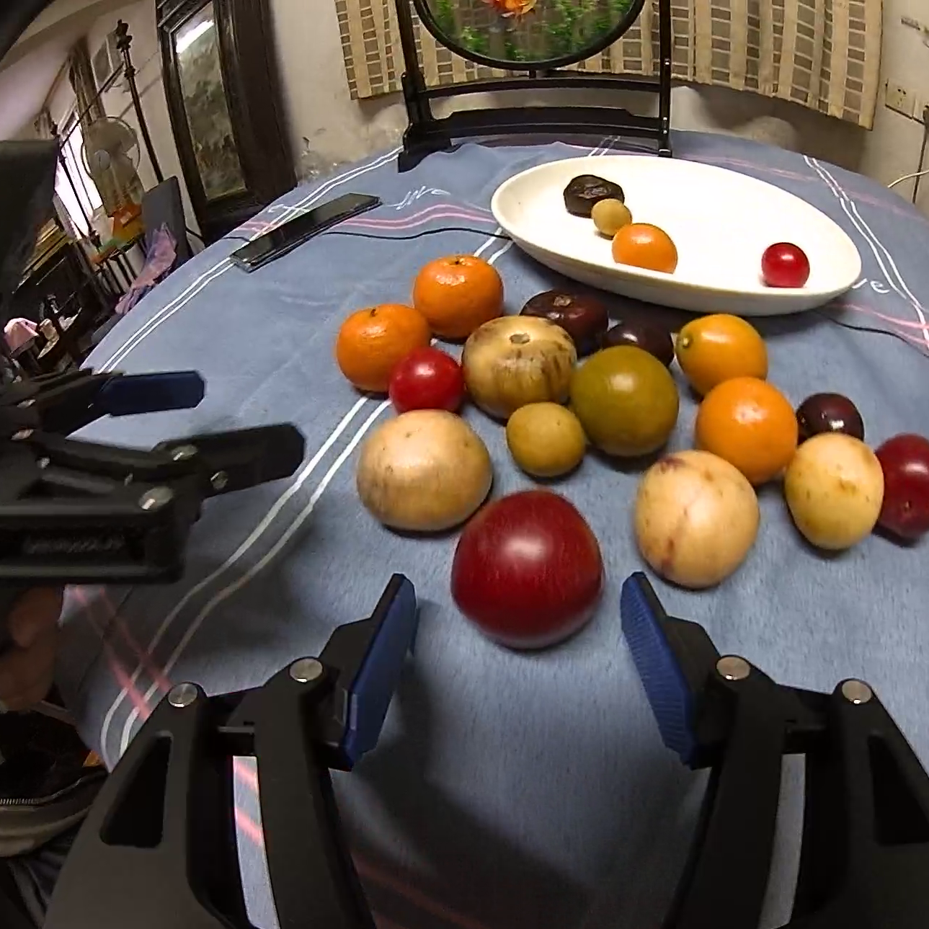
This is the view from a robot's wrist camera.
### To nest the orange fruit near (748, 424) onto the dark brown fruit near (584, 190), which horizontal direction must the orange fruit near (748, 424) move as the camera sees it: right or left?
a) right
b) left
b

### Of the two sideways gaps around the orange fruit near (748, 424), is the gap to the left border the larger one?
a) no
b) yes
b

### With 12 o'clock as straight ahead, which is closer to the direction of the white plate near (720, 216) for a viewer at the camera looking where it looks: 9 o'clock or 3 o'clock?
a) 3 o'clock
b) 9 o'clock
a

